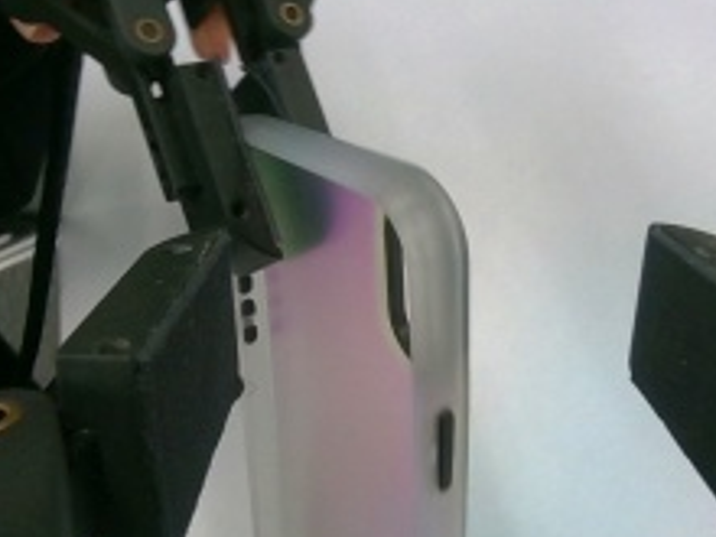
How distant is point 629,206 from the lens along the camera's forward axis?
0.978 feet

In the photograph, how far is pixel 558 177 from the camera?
31.8 cm

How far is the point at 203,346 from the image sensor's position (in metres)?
0.09

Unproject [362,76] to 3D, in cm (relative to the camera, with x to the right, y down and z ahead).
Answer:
(0.3, -10.6, 39.5)

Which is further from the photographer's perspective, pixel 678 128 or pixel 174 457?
pixel 678 128

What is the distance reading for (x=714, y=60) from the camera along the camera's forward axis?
327mm

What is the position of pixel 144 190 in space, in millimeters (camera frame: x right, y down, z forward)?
(-117, -43, 395)

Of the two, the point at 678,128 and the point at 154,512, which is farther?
the point at 678,128

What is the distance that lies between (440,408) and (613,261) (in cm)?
20.4

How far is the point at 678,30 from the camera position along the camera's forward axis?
1.129 ft

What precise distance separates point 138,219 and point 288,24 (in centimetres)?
25.4

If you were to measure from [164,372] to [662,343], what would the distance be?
0.217 feet

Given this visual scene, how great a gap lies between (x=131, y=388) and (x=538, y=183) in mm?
273

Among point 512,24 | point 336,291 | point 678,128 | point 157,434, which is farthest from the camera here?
point 512,24

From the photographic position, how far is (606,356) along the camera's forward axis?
0.27m

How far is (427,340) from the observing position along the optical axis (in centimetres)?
10.4

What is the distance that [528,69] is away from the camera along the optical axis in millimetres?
359

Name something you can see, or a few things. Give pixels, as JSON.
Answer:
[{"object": "case", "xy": [349, 440]}]
